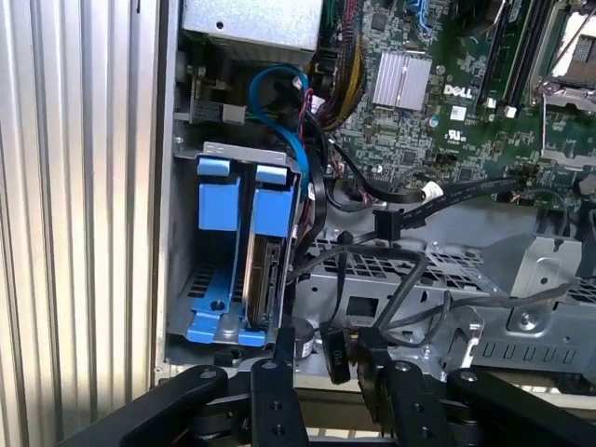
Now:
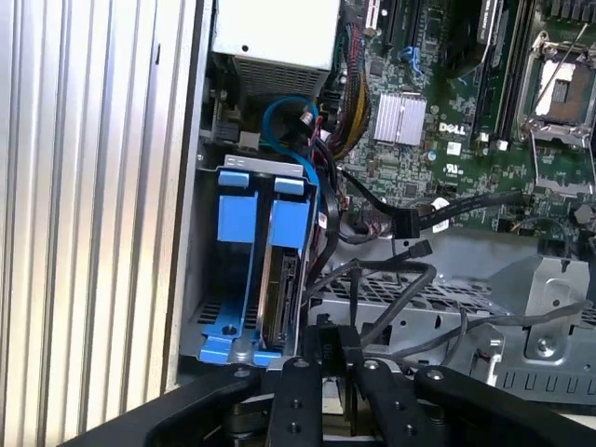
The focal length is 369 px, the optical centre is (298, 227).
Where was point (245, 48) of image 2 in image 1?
[220, 25]
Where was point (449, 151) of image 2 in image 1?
[453, 116]
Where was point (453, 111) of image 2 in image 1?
[461, 71]
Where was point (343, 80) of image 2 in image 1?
[340, 38]
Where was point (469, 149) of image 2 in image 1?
[475, 114]
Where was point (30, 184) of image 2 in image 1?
[16, 147]
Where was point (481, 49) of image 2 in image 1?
[495, 8]
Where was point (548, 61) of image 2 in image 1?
[575, 14]
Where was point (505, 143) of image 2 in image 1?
[513, 110]
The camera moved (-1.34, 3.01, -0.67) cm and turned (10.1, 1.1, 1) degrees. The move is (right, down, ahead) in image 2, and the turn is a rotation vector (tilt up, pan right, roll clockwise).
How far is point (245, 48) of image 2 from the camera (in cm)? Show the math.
Same point in image 1: (220, 25)
Lens distortion: small
With the camera's turn undone = (220, 25) rotated by (-10.1, -1.1, -1) degrees = (216, 104)
Shift in y = 104 - 48 = 56 px
Pixels from centre = 104 - 227 = -123 px
Depth = (focal length * move down - pixels from centre * move ahead) / shift = (369 * 3.01 - (-123) * (-0.67)) / 56 = (1110.69 - 82.41) / 56 = 1028.28 / 56 = 18.4 cm
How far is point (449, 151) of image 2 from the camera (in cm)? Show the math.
Same point in image 1: (453, 116)
Lens distortion: small
With the camera's turn undone = (453, 116) rotated by (-10.1, -1.1, -1) degrees = (438, 182)
Shift in y = 182 - 151 = 31 px
Pixels from centre = 182 - 227 = -45 px
Depth = (focal length * move down - pixels from centre * move ahead) / shift = (369 * 3.01 - (-45) * (-0.67)) / 31 = (1110.69 - 30.15) / 31 = 1080.54 / 31 = 34.9 cm
